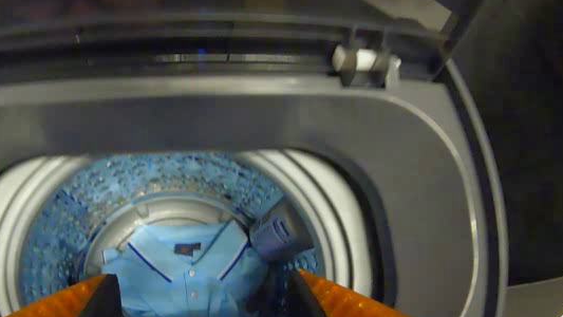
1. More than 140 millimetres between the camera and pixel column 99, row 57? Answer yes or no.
Yes.
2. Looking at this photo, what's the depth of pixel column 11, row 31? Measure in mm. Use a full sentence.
The camera sees pixel column 11, row 31 at a depth of 139 millimetres.
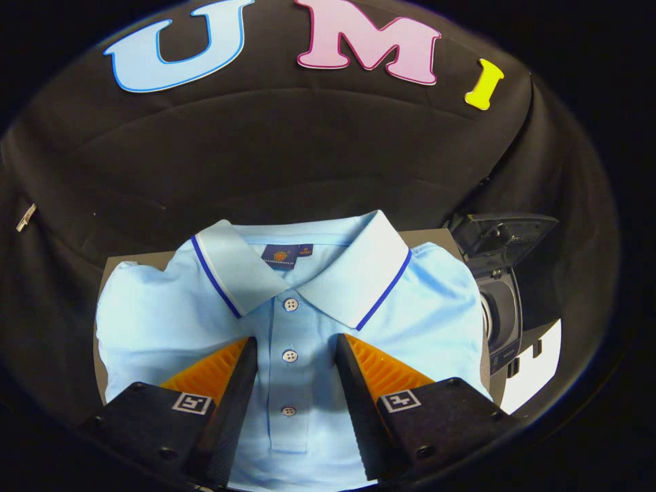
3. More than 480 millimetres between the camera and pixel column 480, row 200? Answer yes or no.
Yes.
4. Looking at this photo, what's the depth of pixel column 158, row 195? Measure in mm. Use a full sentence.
The camera sees pixel column 158, row 195 at a depth of 521 millimetres.
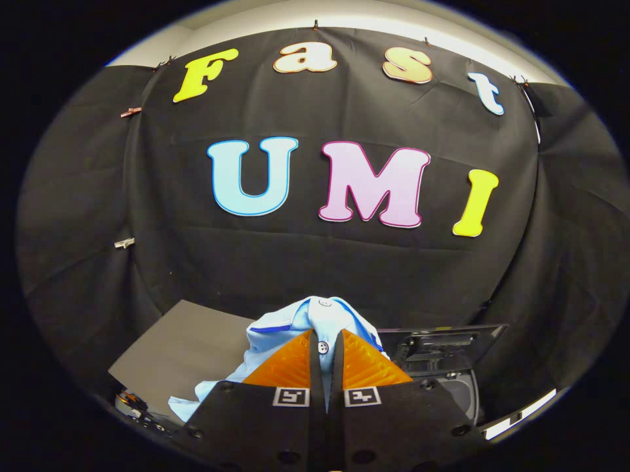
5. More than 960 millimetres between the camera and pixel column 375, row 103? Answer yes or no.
No.
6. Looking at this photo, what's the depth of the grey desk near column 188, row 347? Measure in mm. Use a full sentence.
The camera sees the grey desk near column 188, row 347 at a depth of 417 millimetres.
